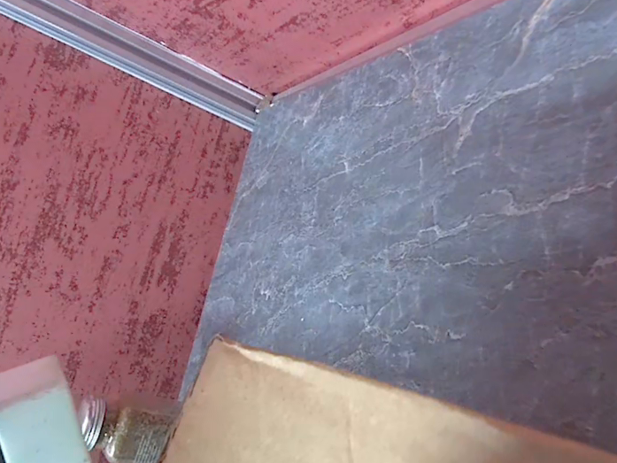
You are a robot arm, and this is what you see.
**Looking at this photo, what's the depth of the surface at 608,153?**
27.8 cm

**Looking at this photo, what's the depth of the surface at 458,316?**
33.5 cm

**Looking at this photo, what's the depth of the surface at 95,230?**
70.2 cm

